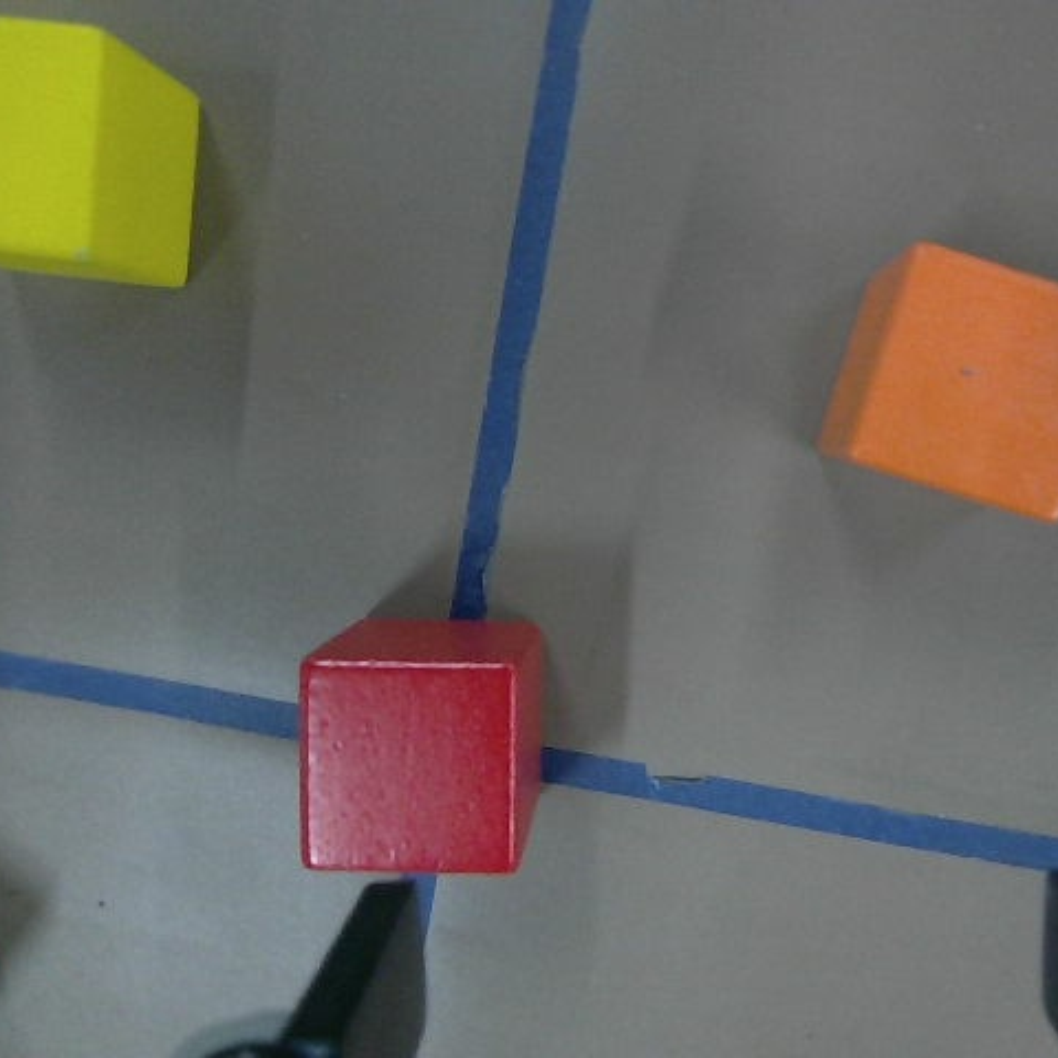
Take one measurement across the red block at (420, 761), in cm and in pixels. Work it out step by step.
Actual size ≈ 6.1 cm
Opposite edges: (420, 622), (420, 871)
Apparent size = 871 - 622 = 249 px
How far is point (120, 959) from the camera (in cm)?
28.5
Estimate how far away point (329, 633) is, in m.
0.276
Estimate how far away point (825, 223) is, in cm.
26.2
